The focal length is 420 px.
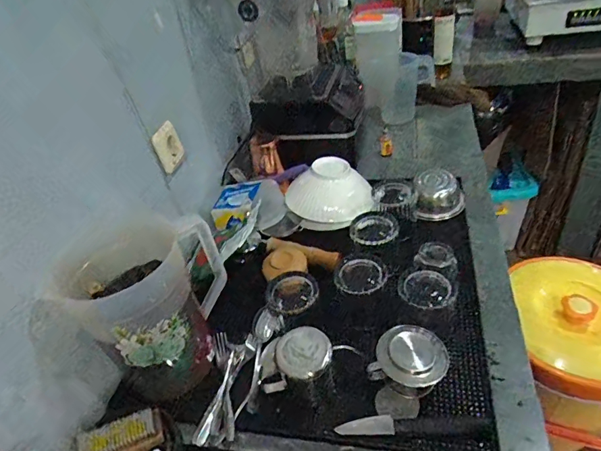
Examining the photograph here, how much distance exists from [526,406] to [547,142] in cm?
156.3

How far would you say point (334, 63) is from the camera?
103.2 cm

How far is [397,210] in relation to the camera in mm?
779

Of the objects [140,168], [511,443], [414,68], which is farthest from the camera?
[414,68]

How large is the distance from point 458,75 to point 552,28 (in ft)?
1.076

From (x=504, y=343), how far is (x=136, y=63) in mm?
861

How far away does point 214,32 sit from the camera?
909 millimetres

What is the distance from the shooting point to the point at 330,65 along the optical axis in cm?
101.0

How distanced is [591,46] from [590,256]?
1.091 m

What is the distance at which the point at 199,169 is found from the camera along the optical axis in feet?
3.215

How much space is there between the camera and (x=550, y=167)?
6.106ft

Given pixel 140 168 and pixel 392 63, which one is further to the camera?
pixel 392 63

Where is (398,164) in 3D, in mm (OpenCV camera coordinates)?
(244, -152, 1044)

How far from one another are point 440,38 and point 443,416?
1163 mm

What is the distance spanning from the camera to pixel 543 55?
1.489 m

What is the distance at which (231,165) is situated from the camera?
3.455 feet

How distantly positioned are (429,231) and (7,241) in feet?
2.292

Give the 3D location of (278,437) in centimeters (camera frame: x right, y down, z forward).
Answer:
(-2.9, 28.2, 56.0)

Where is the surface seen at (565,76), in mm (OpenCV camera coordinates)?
(931, -523, 1475)

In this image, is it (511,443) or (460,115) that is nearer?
(511,443)

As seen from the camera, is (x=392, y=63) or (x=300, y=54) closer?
(x=300, y=54)

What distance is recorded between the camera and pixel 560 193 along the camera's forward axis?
1.925m

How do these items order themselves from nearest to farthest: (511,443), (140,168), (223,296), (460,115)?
1. (511,443)
2. (140,168)
3. (223,296)
4. (460,115)
